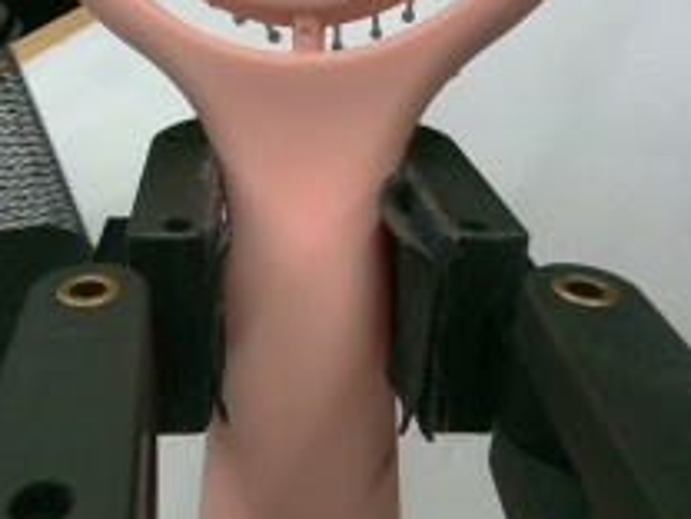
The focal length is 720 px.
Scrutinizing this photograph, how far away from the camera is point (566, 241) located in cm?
24.4

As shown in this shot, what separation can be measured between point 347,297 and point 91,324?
3.3 cm

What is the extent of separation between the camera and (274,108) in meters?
0.083

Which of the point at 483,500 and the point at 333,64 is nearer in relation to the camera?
the point at 333,64

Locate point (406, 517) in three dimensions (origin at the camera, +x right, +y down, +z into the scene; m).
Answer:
(0.013, 0.060, 0.175)

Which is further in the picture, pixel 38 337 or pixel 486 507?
pixel 486 507

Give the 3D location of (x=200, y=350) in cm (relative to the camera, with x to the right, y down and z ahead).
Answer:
(-1.6, 1.0, 7.6)

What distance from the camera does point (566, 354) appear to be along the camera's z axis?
0.217 feet

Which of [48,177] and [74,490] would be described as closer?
[74,490]

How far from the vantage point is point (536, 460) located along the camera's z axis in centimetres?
7.8

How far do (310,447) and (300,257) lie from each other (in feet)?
0.076

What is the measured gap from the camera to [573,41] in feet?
1.175

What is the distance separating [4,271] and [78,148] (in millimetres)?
142

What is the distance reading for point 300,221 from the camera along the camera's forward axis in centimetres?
8.5

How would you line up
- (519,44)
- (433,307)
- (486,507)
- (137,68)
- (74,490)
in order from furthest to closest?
(137,68) → (519,44) → (486,507) → (433,307) → (74,490)

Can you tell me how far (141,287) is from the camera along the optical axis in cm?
6.9

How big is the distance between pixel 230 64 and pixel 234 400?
0.132ft

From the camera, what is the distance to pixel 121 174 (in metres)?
0.311

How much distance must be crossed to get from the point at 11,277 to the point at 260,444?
15.6 cm

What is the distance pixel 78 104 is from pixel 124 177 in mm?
95

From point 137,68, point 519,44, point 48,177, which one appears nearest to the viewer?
point 48,177

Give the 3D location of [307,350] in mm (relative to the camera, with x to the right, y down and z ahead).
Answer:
(-5, 11, 87)

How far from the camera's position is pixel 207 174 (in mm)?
83
